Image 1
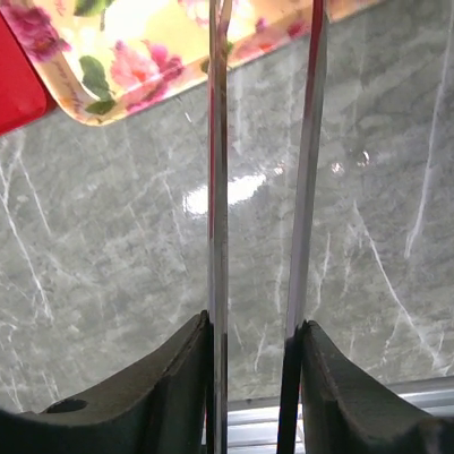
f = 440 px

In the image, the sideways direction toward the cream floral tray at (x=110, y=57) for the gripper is left.
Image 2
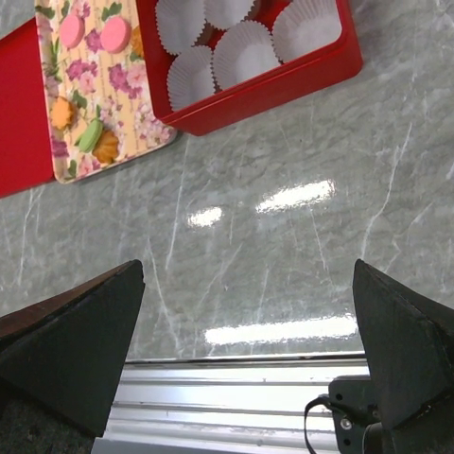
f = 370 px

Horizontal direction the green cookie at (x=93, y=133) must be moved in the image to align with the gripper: right.
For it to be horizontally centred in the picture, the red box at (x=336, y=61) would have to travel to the left.
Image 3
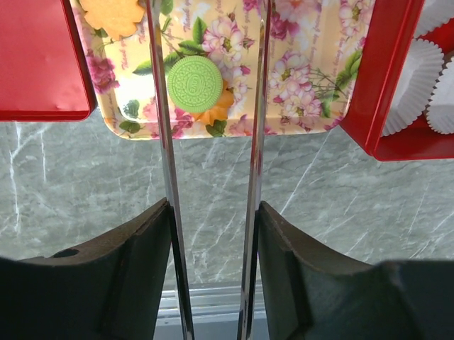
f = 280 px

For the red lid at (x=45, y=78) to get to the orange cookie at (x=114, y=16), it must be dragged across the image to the right.
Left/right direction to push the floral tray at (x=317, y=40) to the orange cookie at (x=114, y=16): left.
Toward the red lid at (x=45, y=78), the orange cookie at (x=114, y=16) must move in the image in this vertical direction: down.
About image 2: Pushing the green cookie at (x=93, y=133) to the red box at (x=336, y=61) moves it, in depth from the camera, closer
